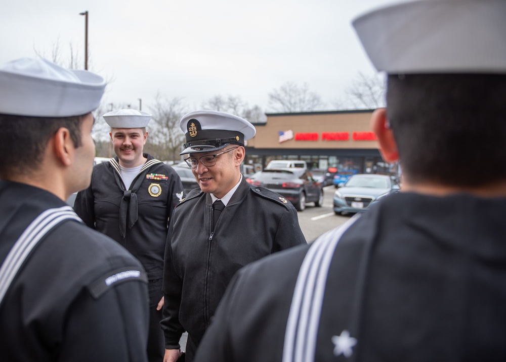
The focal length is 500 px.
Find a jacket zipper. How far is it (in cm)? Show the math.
Position in the image: (207, 274)
Opposite edges: (206, 328), (212, 209)
Span in the image = sqrt((212 - 206)^2 + (328 - 209)^2) = 119 px
Physical span: about 38.7 cm
Depth = focal length * physical span / span in the image = 500 * 38.7 / 119 = 162.6 cm
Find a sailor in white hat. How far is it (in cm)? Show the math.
Position in the image: (218, 225)
Opposite edges: (187, 359), (240, 118)
Span in the image = sqrt((240 - 187)^2 + (359 - 118)^2) = 247 px
Physical span: about 85.5 cm
Depth = focal length * physical span / span in the image = 500 * 85.5 / 247 = 173.1 cm
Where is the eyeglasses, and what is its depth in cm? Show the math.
Position in the image: (205, 159)
Opposite edges: (186, 164), (238, 147)
Span in the image = sqrt((238 - 186)^2 + (164 - 147)^2) = 55 px
Physical span: about 19.9 cm
Depth = focal length * physical span / span in the image = 500 * 19.9 / 55 = 180.9 cm
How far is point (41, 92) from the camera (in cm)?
110.6
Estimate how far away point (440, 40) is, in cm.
87.0
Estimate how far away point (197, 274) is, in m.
1.650
